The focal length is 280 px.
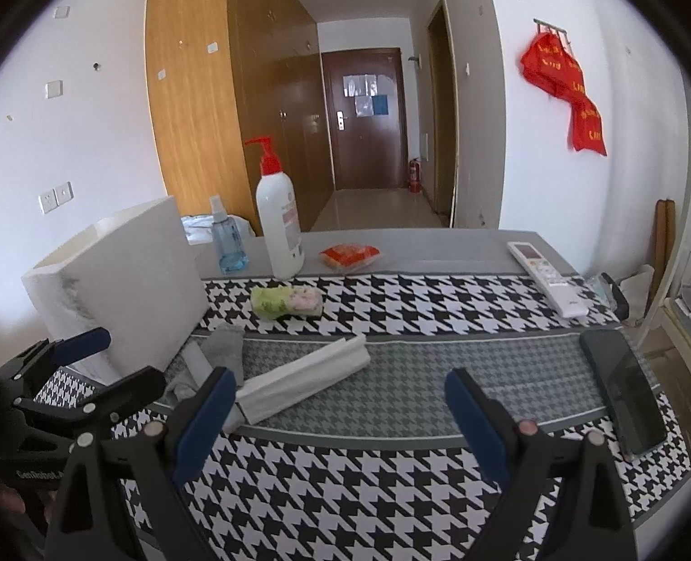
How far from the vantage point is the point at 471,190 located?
61.66 inches

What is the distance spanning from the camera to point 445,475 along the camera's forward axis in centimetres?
14.8

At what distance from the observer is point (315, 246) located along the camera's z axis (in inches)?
18.51

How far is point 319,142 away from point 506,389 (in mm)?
3172

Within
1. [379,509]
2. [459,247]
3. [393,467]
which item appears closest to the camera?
[379,509]

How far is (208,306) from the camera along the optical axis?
1.130 ft

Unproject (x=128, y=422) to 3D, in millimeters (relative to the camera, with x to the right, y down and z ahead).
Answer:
(-216, 139, 185)

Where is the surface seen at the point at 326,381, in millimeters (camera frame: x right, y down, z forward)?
(-15, 84, 220)

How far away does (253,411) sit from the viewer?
0.632 ft

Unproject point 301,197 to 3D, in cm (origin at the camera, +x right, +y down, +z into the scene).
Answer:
(-37.3, -71.0, 227.6)

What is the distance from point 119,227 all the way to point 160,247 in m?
0.061

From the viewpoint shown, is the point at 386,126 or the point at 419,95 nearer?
the point at 419,95

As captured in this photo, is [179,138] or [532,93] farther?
[179,138]

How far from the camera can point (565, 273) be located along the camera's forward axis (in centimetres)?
34.0

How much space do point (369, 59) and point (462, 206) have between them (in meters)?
2.572

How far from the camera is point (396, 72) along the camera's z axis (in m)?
2.799

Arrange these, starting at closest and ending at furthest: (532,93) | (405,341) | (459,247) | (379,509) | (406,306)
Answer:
1. (379,509)
2. (405,341)
3. (406,306)
4. (459,247)
5. (532,93)

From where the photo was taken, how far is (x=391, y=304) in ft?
1.045

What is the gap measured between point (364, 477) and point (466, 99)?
190.7 cm

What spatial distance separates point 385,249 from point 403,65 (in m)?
3.632

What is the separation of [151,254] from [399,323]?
0.894ft

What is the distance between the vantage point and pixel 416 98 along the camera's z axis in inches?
116.81

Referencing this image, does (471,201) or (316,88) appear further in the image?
(316,88)
